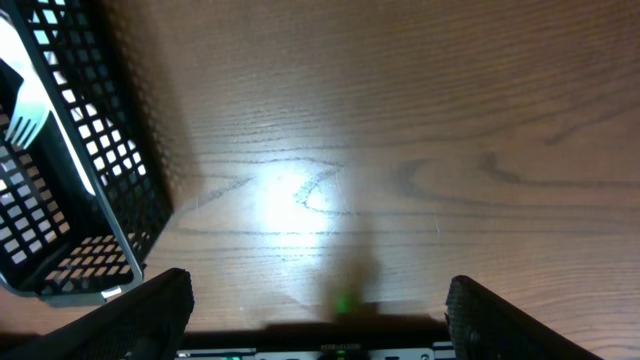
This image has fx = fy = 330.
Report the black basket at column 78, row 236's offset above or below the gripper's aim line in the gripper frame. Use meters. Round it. down 0.12 metres
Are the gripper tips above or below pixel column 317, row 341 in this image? above
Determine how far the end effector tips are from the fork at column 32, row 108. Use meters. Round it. 0.31 metres
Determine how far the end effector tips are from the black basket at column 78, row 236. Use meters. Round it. 0.34 metres
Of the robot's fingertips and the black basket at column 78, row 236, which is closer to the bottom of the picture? the robot's fingertips
